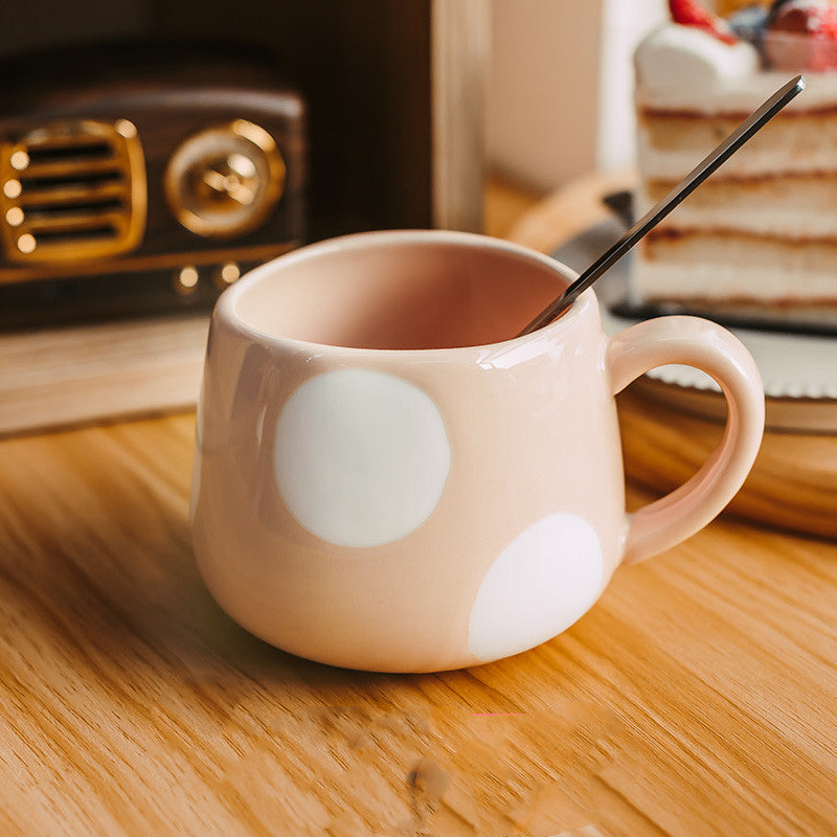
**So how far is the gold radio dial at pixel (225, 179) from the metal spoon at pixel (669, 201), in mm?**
The distance from the gold radio dial at pixel (225, 179) to the metal spoon at pixel (669, 201) is 186 mm.

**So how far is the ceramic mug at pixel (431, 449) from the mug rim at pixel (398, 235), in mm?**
The distance from the ceramic mug at pixel (431, 449) to the mug rim at pixel (398, 235) is 86 mm.

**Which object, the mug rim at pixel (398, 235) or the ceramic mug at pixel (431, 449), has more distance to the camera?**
Out of the mug rim at pixel (398, 235) and the ceramic mug at pixel (431, 449), the one further from the camera is the mug rim.

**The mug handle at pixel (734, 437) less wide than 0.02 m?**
no

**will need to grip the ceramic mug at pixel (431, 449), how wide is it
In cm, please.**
A grasp on the ceramic mug at pixel (431, 449) requires a jaw opening of about 9.6 cm.

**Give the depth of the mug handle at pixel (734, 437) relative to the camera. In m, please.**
The depth of the mug handle at pixel (734, 437) is 0.387 m.

